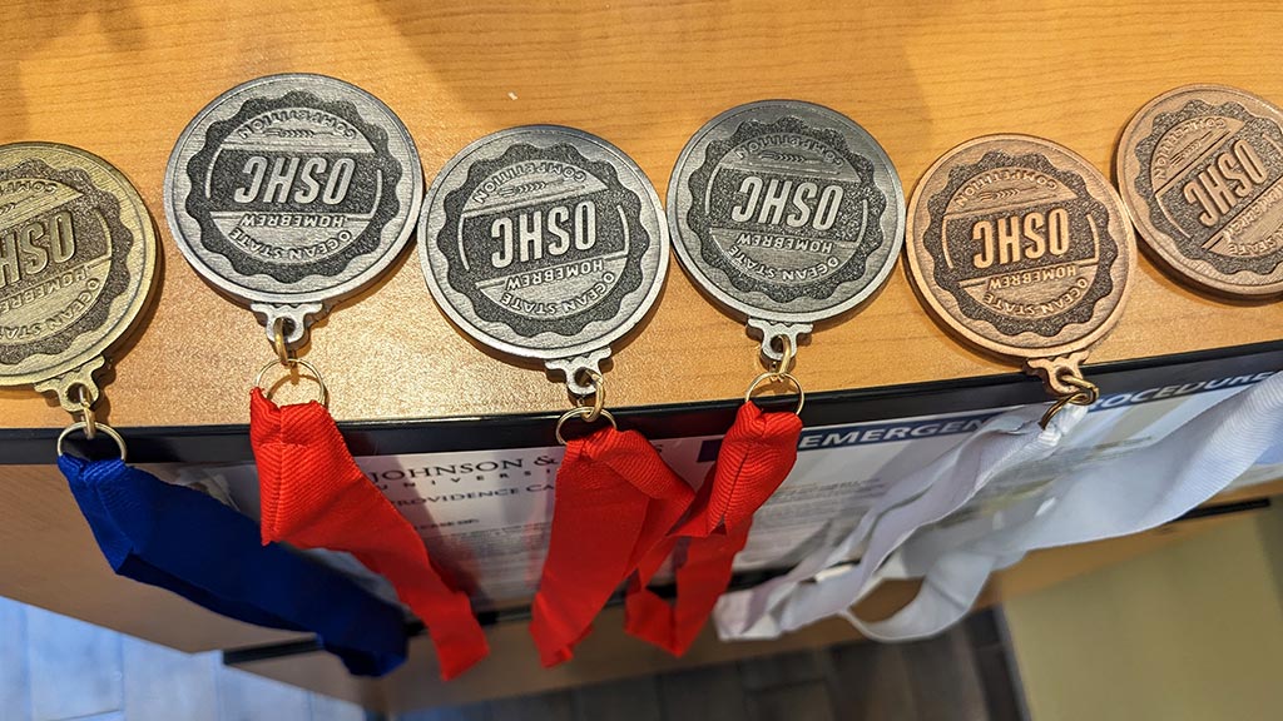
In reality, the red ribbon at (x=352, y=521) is 28mm wide.
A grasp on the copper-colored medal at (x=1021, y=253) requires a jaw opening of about 63mm.
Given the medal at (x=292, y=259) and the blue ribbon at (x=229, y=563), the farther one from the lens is the blue ribbon.
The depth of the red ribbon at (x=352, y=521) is 296mm.
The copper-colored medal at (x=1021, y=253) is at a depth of 290mm.
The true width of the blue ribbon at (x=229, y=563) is 31mm.
